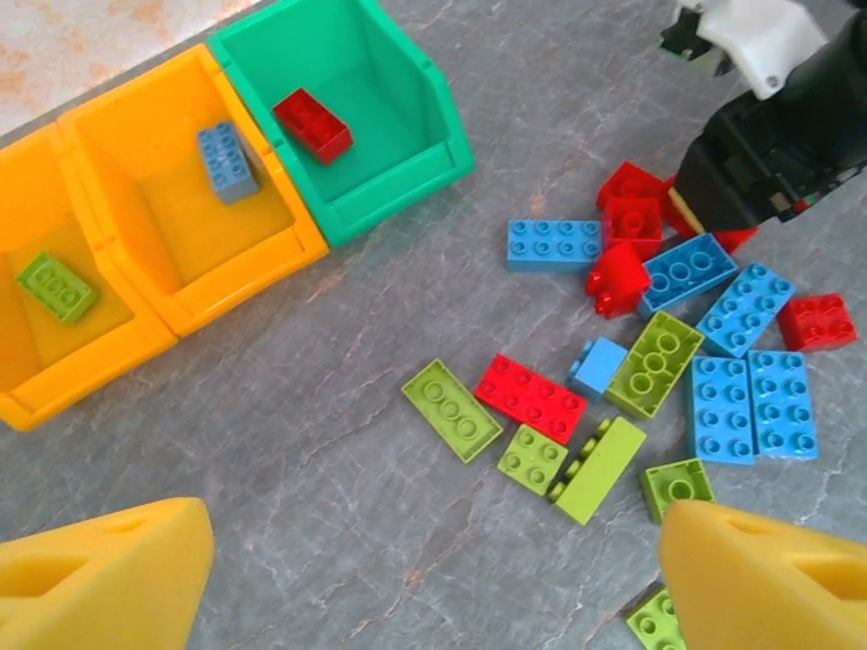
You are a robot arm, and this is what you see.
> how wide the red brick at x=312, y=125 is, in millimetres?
34 mm or so.
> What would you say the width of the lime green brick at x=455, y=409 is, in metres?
roughly 0.033 m
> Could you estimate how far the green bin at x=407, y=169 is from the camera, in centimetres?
It's roughly 37.0 cm from the lens.
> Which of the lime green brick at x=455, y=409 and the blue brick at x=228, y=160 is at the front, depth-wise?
Should be the lime green brick.
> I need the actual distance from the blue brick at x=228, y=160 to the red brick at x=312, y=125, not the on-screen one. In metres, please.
~0.071 m
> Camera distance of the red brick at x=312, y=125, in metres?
That's 0.422 m.
